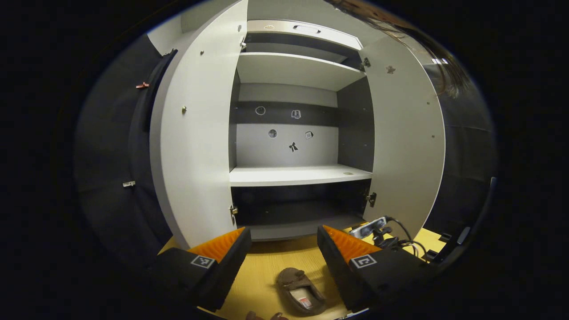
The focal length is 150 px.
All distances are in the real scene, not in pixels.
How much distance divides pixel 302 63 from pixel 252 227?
0.681m

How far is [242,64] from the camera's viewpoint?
394mm

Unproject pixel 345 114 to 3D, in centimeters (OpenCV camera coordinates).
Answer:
(29.3, -25.9, 59.9)

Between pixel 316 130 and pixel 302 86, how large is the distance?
261mm

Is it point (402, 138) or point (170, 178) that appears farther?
point (402, 138)

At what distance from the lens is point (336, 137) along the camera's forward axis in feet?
2.210

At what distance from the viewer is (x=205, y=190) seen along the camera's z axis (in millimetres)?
191

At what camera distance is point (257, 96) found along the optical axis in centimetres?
58.2

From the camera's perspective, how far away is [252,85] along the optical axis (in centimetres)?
56.6

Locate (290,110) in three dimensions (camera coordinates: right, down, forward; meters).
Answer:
(0.033, -0.271, 0.617)

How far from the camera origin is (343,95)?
0.586 m

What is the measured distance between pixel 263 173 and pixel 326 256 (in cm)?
39.9

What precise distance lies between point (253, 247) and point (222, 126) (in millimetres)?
500

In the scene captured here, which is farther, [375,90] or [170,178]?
[375,90]

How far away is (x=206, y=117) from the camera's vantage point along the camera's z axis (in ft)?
0.620

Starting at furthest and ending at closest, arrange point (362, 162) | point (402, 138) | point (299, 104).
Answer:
point (299, 104), point (362, 162), point (402, 138)

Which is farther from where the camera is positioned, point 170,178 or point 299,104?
point 299,104

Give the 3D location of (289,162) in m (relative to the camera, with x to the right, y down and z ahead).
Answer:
(0.025, 0.002, 0.659)

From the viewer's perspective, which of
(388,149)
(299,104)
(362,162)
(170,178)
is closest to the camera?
(170,178)

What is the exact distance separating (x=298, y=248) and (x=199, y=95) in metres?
0.597

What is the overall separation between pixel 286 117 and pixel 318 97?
0.682 feet

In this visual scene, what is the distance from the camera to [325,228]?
13.1 cm

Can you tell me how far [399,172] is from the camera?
0.314m
